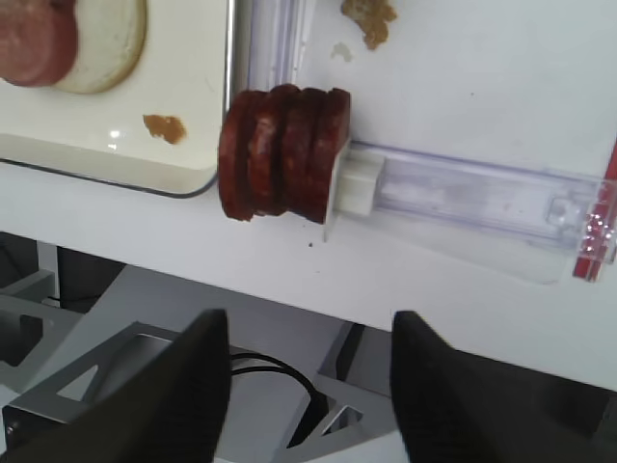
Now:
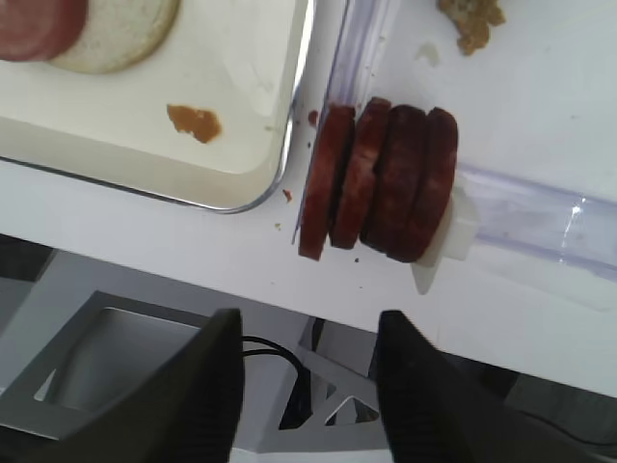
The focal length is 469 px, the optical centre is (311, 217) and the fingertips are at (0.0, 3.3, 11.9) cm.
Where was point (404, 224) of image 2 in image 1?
[304, 180]
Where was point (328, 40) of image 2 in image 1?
[263, 48]
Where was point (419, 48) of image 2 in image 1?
[334, 48]
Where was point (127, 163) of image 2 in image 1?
[112, 164]
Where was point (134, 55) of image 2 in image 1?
[113, 74]
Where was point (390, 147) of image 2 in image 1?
[287, 116]
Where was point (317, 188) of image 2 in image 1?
[226, 151]
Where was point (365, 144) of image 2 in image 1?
[260, 112]
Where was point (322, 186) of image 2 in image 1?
[230, 149]
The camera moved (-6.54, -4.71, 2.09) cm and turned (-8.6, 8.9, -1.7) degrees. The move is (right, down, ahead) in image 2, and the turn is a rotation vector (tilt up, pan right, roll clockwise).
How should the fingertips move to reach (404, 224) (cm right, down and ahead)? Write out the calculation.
Match in image 1: (304, 180)
Lens distortion: small
Corrected for the turn = (304, 180) rotated by (8.6, -8.9, 1.7) degrees = (231, 105)
Shift in x = 231 - 404 = -173 px
Pixels from centre = 231 - 311 = -80 px
Depth = (focal length * move right - pixels from centre * move ahead) / shift = (469 * (-6.54) - (-80) * 2.09) / (-173) = (-3067.26 - (-167.2)) / (-173) = -2900.06 / (-173) = 16.8 cm
Right of the camera = (x - centre x) * depth / focal length = (404 - 311) * 16.8 / 469 = 3.3 cm
Down from the camera = (y - centre y) * depth / focal length = (224 - 217) * 16.8 / 469 = 0.3 cm
From the fingertips = (right, down, depth) - fingertips = (3.3, 0.3, 16.8) - (0.0, 3.3, 11.9) = (3.3, -3.0, 4.9) cm
Between the fingers? no
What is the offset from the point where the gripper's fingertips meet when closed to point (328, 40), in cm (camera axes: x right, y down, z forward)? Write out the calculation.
Match in image 1: (263, 48)
Lens distortion: small
Corrected for the turn = (263, 48) rotated by (8.6, -8.9, 1.7) degrees = (188, -46)
Shift in x = 188 - 328 = -140 px
Pixels from centre = 188 - 311 = -123 px
Depth = (focal length * move right - pixels from centre * move ahead) / shift = (469 * (-6.54) - (-123) * 2.09) / (-140) = (-3067.26 - (-257.07)) / (-140) = -2810.19 / (-140) = 20.1 cm
Right of the camera = (x - centre x) * depth / focal length = (328 - 311) * 20.1 / 469 = 0.7 cm
Down from the camera = (y - centre y) * depth / focal length = (40 - 217) * 20.1 / 469 = -7.6 cm
From the fingertips = (right, down, depth) - fingertips = (0.7, -7.6, 20.1) - (0.0, 3.3, 11.9) = (0.7, -10.9, 8.2) cm
Between the fingers? no
